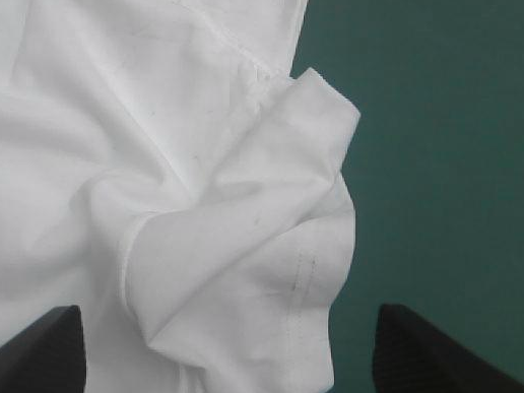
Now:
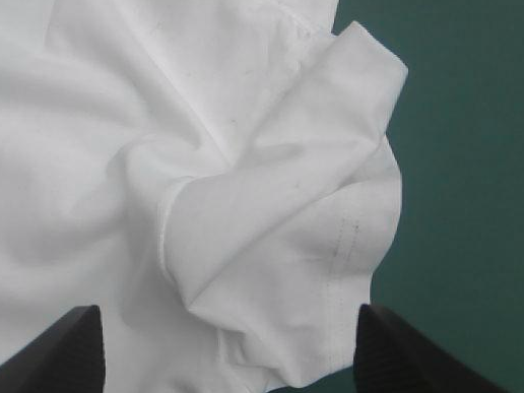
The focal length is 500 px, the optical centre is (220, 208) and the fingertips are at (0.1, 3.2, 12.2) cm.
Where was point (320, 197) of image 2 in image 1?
[279, 233]
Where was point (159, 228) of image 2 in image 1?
[121, 264]
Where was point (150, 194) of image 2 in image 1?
[113, 229]
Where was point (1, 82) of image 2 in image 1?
out of view
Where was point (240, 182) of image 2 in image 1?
[201, 218]
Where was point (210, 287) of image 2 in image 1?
[171, 323]
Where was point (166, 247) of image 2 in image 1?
[127, 282]
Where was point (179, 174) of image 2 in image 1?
[141, 209]
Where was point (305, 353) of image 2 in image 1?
[265, 387]
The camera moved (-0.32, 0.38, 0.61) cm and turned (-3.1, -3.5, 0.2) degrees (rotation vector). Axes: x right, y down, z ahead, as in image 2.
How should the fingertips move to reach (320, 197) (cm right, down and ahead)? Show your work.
In image 1: (279, 233)
Lens distortion: small, but the shift is too small to rely on once the turn is undone
Depth ≈ 21.2 cm
Right of the camera = (x - centre x) · depth / focal length = (320 - 220) · 21.2 / 500 = 4.2 cm
Down from the camera = (y - centre y) · depth / focal length = (197 - 208) · 21.2 / 500 = -0.5 cm
From the fingertips = (right, down, depth) - fingertips = (4.2, -0.5, 21.2) - (0.1, 3.2, 12.2) = (4.1, -3.7, 9.0) cm
Between the fingers? no
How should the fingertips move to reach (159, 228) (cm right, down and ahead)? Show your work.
In image 1: (121, 264)
Lens distortion: small
With the camera's turn undone = (121, 264) rotated by (3.1, 3.5, -0.2) degrees = (153, 237)
Parallax in y = 237 - 228 = 9 px, too small to triangulate
Depth ≈ 20.9 cm
Right of the camera = (x - centre x) · depth / focal length = (159 - 220) · 20.9 / 500 = -2.5 cm
Down from the camera = (y - centre y) · depth / focal length = (228 - 208) · 20.9 / 500 = 0.8 cm
From the fingertips = (right, down, depth) - fingertips = (-2.5, 0.8, 20.9) - (0.1, 3.2, 12.2) = (-2.6, -2.4, 8.7) cm
Between the fingers? no
